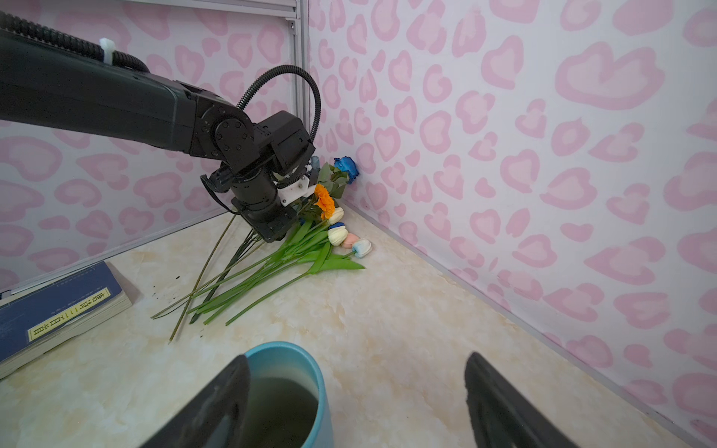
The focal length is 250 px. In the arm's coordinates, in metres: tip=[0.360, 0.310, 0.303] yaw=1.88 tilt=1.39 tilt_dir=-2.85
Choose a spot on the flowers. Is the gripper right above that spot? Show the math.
Flowers: at (310, 248)
Going straight down, the gripper lands: below the image
Error right in the image ≈ -0.070 m
Error up in the image ≈ 0.352 m
Image right, in the arm's axes = (cos(yaw), sin(yaw)) = (cos(1.88), sin(1.88)) = (-0.304, 0.953)
Image up, in the arm's axes = (-sin(yaw), cos(yaw)) = (-0.953, -0.304)
Move = error right × image right + error up × image up = -0.070 × (-0.304, 0.953) + 0.352 × (-0.953, -0.304) = (-0.314, -0.174) m
Goal = tip + move = (0.360, 0.310) + (-0.314, -0.174) = (0.046, 0.136) m
Length of the move = √((-0.314)² + (-0.174)²) = 0.359 m
Lined up (within 0.02 m)? 0.359 ≥ 0.02, so no
